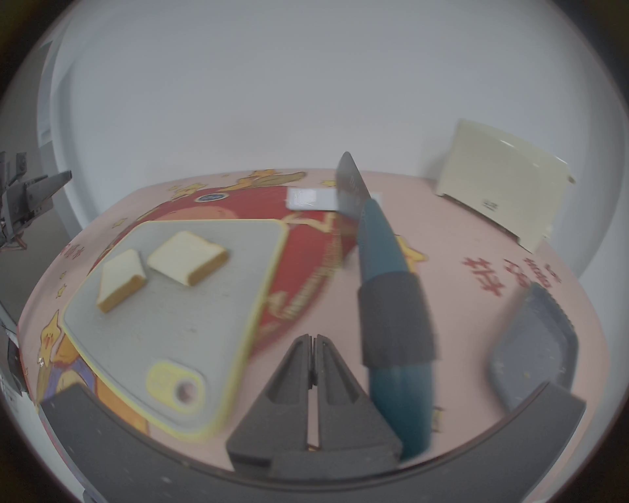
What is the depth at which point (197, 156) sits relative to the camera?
0.379 meters

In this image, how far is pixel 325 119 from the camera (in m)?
0.323

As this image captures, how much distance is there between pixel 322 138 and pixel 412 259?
1.149ft

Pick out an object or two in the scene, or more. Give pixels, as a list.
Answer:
- knife [386, 308]

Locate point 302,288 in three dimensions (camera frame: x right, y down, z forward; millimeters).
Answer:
(-9, 27, 126)

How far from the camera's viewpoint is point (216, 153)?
378mm

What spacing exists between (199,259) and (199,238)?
0.034m

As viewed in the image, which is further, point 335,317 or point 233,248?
point 233,248

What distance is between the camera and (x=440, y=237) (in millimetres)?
180

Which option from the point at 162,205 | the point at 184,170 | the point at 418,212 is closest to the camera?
the point at 418,212

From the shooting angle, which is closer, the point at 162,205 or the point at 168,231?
the point at 168,231

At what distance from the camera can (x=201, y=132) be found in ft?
1.111

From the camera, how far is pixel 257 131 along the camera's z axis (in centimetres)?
34.5

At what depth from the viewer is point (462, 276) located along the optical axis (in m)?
0.132

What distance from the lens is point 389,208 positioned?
232mm

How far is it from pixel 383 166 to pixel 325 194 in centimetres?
27.7

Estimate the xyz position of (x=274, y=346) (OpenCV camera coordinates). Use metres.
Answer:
(-0.024, 0.057, 0.092)
